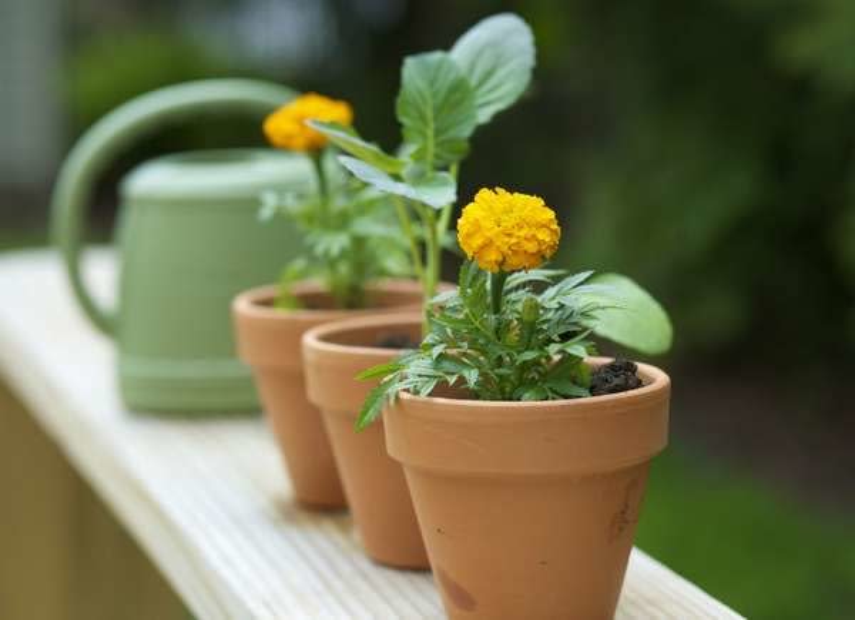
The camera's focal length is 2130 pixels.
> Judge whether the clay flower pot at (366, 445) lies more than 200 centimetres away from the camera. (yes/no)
No
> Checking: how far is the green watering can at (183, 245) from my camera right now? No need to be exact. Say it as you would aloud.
One hundred twenty-one centimetres
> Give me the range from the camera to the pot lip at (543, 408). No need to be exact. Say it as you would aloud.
Eighty centimetres
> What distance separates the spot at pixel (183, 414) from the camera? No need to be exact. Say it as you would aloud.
One hundred twenty-two centimetres
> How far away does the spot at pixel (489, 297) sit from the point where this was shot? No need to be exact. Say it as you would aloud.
Eighty-four centimetres
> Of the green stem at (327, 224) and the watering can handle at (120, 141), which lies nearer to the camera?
The green stem
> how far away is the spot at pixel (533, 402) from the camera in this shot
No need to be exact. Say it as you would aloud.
Eighty centimetres
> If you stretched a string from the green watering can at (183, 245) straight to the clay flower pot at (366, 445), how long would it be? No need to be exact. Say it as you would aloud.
Thirty-two centimetres
